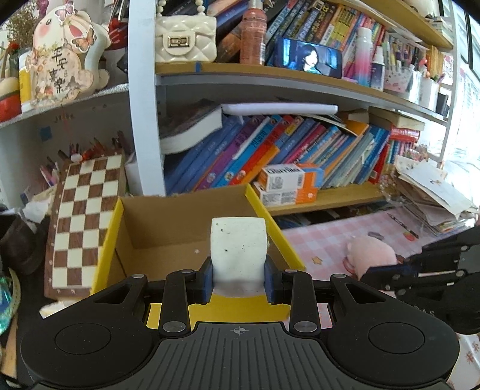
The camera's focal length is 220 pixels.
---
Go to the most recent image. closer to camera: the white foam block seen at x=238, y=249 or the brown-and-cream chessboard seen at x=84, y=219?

white foam block

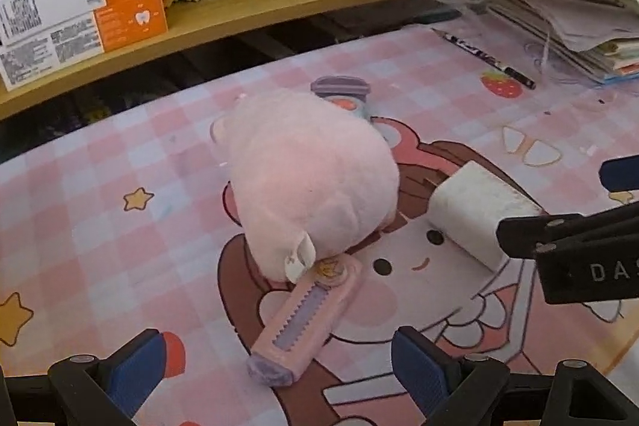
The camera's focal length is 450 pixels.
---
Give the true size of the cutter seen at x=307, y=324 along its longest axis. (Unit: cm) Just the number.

7.2

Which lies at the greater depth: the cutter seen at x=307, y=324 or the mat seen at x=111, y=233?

mat

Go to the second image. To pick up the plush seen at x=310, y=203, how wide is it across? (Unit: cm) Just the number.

7.4

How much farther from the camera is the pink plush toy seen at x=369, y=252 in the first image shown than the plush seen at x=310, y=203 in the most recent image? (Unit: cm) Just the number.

15.0

